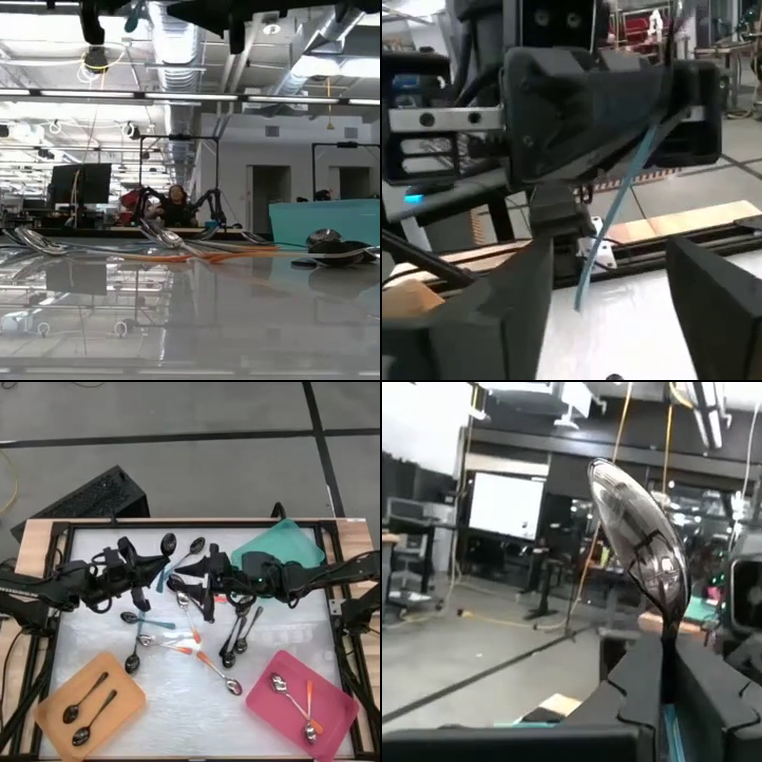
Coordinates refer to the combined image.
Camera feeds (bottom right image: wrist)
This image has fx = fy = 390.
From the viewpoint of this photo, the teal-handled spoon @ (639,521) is 0.10 meters away.
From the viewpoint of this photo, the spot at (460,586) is 5.23 meters away.
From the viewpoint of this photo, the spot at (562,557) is 4.00 meters away.
